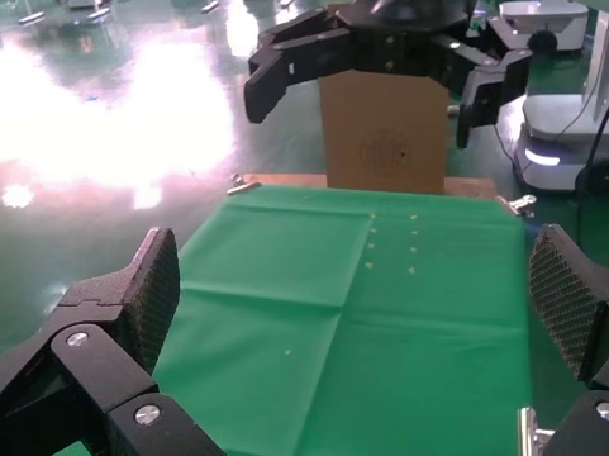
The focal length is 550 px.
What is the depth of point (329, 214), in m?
1.11
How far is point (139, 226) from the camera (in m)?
2.62
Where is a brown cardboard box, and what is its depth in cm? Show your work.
Location: (381, 108)
Opposite edges: (323, 128), (443, 135)
Size in pixels = sqrt((443 - 323)**2 + (135 - 128)**2) = 120 px
Real size ~ 42.2 cm
Depth = focal length * real size / size in pixels = 550 * 42.2 / 120 = 193.4 cm
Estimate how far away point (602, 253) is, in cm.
205.1
